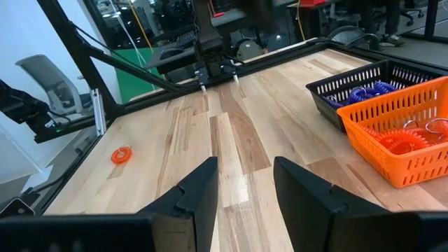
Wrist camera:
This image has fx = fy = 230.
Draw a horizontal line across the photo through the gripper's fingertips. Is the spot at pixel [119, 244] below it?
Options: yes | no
yes
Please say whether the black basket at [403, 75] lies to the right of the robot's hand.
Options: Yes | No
Yes
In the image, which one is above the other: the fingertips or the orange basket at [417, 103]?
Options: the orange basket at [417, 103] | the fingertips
the orange basket at [417, 103]
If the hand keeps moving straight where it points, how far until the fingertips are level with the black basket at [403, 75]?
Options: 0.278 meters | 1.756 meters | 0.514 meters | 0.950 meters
0.278 meters
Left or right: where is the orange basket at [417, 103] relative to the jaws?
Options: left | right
right
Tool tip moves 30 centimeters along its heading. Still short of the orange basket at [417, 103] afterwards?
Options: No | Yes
No
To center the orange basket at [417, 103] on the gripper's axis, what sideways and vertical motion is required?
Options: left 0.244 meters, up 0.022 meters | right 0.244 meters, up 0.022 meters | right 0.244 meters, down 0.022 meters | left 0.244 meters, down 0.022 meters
right 0.244 meters, down 0.022 meters
